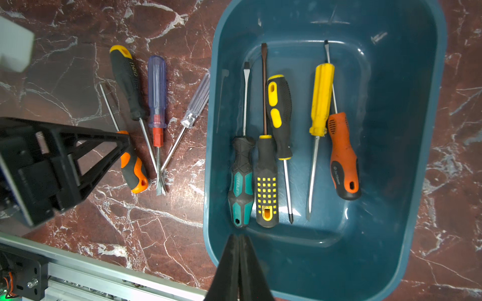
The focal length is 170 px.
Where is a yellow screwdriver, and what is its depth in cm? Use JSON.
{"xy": [325, 69], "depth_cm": 16.8}
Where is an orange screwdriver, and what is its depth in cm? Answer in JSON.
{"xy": [344, 162], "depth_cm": 16.9}
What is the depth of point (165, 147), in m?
0.230
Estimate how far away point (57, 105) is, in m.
0.256
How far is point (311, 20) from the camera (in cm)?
16.0
